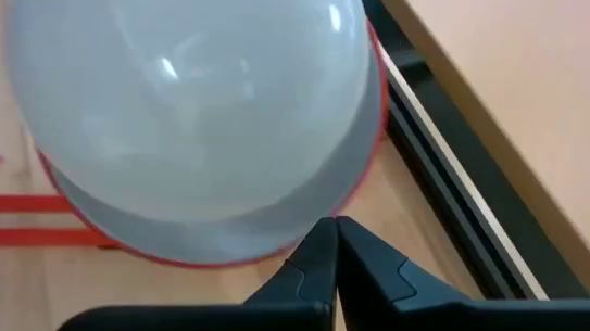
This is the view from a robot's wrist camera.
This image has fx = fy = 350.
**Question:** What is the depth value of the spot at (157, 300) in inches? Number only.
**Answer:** 8.3

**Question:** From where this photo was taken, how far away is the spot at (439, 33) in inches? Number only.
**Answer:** 12.5

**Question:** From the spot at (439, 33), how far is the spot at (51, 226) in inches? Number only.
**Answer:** 13.3

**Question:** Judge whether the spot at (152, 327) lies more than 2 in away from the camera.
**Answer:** No

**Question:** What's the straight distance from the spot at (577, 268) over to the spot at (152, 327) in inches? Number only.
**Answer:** 11.9

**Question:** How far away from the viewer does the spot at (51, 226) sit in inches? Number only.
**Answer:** 8.8

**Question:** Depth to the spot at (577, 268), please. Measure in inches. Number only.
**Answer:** 9.4

